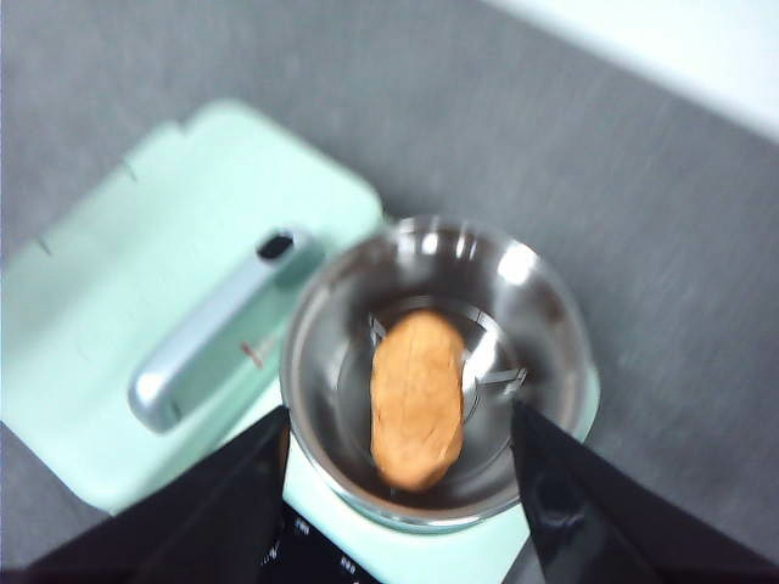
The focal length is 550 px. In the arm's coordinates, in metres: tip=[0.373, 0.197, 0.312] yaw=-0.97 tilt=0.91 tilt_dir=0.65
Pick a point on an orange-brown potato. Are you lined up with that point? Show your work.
Orange-brown potato: at (418, 398)
Spot straight below the gripper: (414, 519)
Error right in the picture ≈ 0.003 m
Error up in the picture ≈ 0.055 m
Picture right, in the arm's axes = (cos(yaw), sin(yaw)) = (cos(-0.97), sin(-0.97)) = (0.565, -0.825)
Picture up, in the arm's axes = (-sin(yaw), cos(yaw)) = (0.825, 0.565)
Move = error right × picture right + error up × picture up = 0.003 × (0.565, -0.825) + 0.055 × (0.825, 0.565) = (0.047, 0.029) m
Target = tip + move = (0.373, 0.197) + (0.047, 0.029) = (0.420, 0.226) m
Length of the move = √(0.047² + 0.029²) = 0.055 m
Lined up (within 0.02 m)? 0.055 ≥ 0.02, so no
